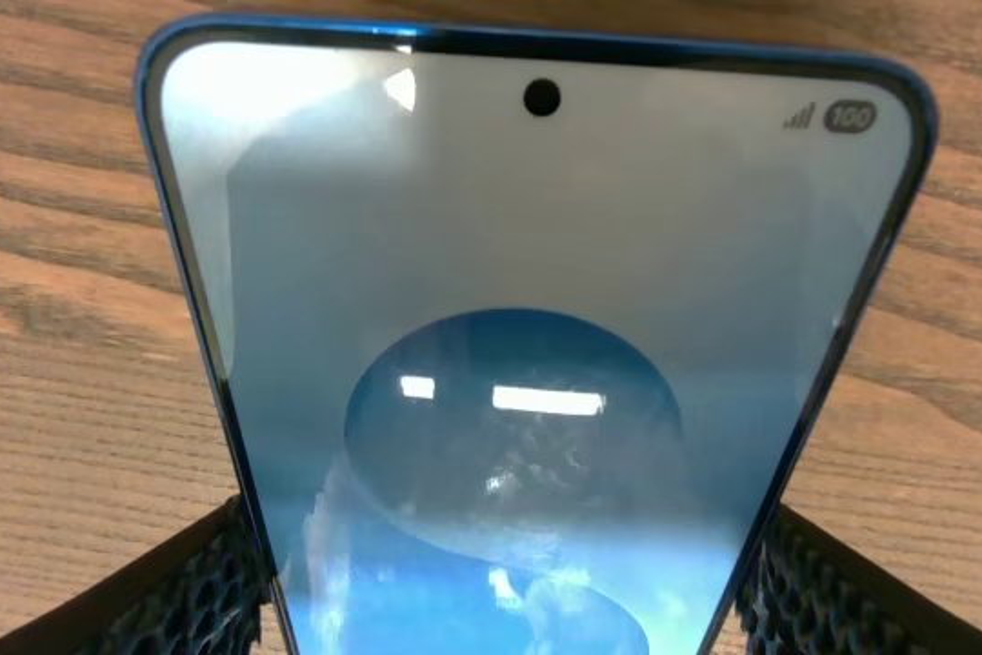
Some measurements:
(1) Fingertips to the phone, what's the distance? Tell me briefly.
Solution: Close to 2.0 inches.
